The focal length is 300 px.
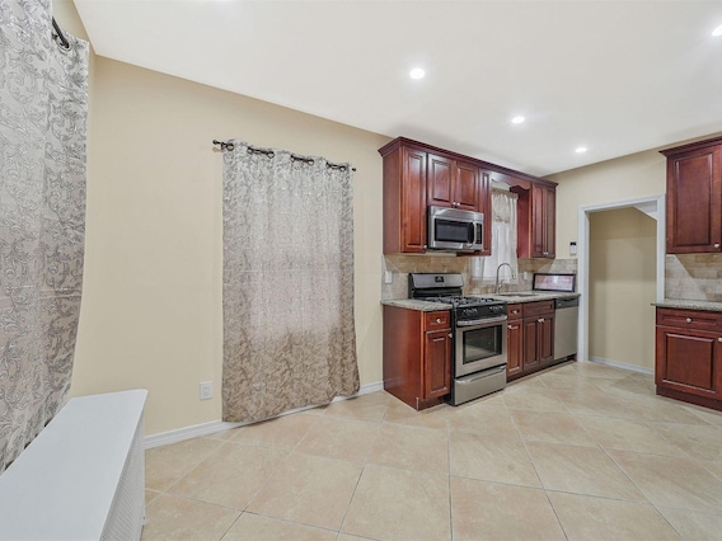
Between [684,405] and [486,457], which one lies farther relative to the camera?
[684,405]

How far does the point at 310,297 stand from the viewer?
2.65 m

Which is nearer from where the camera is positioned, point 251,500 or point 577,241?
point 251,500

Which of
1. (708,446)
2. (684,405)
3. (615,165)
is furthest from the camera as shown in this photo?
(615,165)

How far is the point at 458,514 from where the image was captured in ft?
4.96

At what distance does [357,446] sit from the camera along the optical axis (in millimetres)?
2141

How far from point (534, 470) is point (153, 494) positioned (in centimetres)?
224

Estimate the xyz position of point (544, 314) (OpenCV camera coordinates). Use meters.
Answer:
(2.28, 0.54, 3.60)

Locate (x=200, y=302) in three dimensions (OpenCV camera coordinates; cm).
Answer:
(-120, 24, 230)

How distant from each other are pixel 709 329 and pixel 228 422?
420 cm

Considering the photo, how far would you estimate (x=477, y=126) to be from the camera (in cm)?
284

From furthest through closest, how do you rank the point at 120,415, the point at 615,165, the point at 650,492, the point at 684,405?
1. the point at 615,165
2. the point at 684,405
3. the point at 650,492
4. the point at 120,415

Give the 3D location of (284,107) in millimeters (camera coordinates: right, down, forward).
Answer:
(-652, -1401, 2587)

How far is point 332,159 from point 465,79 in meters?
1.29

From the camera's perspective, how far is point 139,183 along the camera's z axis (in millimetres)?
2109

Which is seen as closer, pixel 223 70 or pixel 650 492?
pixel 650 492

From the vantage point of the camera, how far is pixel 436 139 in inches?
124

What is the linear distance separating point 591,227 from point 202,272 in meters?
4.92

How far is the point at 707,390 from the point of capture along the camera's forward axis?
254 cm

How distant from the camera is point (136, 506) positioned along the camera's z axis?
4.23 ft

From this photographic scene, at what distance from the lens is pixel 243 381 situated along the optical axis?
2.37 metres

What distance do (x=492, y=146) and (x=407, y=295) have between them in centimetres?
194

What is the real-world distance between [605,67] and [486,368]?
8.56 feet
